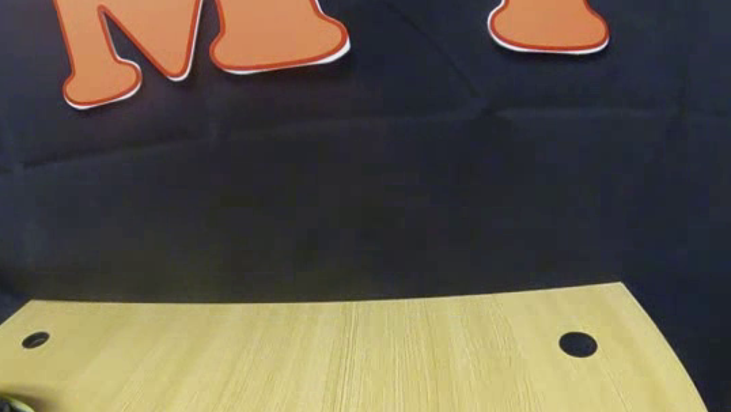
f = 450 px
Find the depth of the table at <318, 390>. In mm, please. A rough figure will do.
~455 mm

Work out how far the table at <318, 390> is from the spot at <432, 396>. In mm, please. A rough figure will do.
~131 mm

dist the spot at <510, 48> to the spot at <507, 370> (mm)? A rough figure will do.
~400 mm

